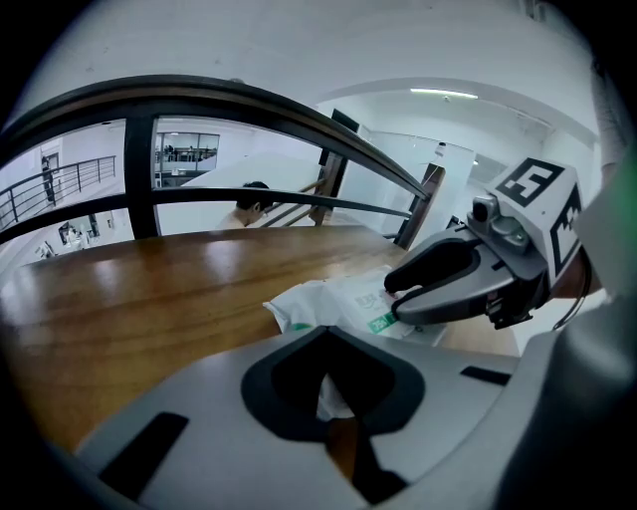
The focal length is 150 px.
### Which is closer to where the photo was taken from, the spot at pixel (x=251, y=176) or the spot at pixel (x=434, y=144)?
spot at pixel (x=251, y=176)

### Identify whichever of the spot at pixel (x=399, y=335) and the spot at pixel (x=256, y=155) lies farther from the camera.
spot at pixel (x=256, y=155)

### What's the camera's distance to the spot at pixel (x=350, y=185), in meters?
3.76

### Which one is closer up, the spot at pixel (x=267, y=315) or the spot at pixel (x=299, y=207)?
spot at pixel (x=267, y=315)

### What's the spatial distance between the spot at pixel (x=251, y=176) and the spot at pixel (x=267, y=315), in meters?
1.88

